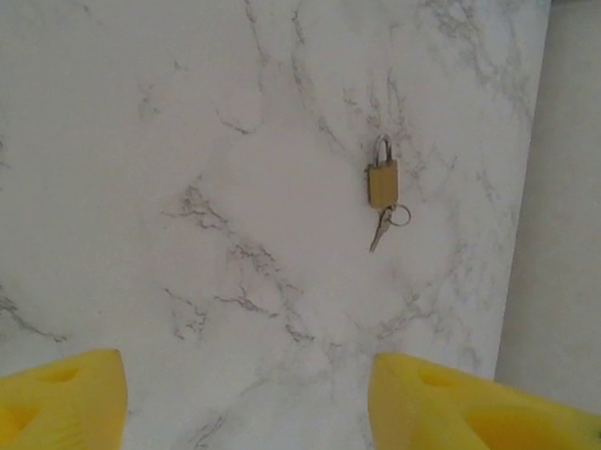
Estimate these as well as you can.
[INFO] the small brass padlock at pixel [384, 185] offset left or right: Right by 0.08 meters
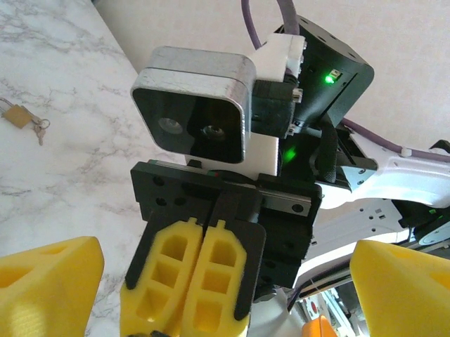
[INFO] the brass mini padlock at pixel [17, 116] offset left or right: Left by 0.27 meters
